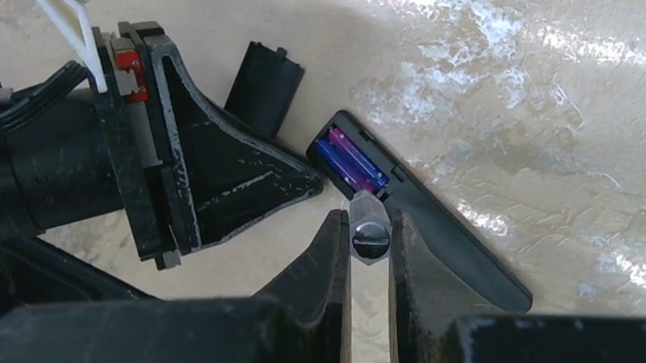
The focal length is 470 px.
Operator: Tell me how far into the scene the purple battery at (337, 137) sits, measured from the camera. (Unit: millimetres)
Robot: approximately 264 millimetres
